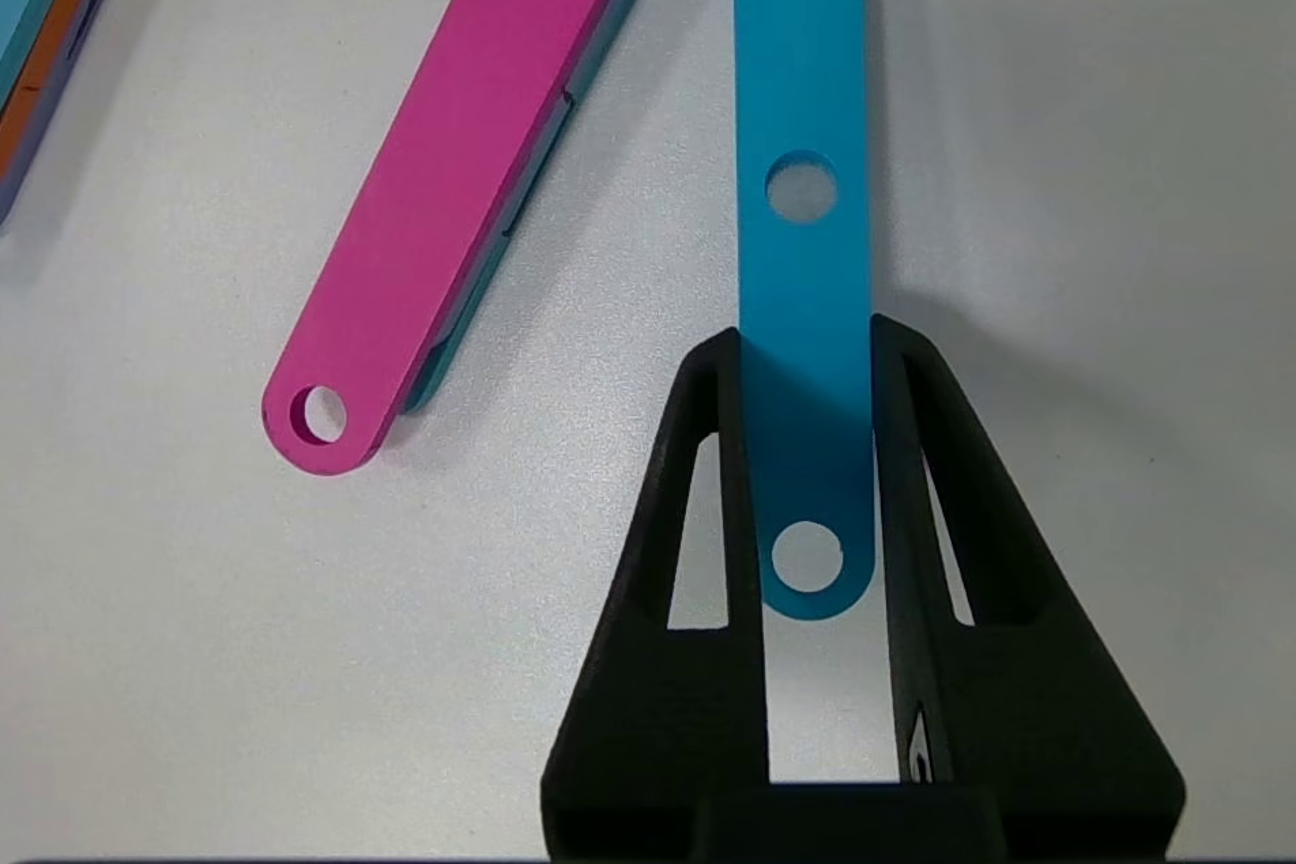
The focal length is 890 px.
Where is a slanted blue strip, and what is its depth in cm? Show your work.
Pixel: (780, 285)
Edges: (739, 256), (869, 254)
Span in the image = sqrt((869 - 739)**2 + (256 - 254)**2) = 130 px
Physical span ~ 1.8 cm
Distance = focal length * physical span / span in the image = 890 * 1.8 / 130 = 12.3 cm
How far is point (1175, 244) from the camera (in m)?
0.13
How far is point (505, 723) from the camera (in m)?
0.15
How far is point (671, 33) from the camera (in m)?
0.14
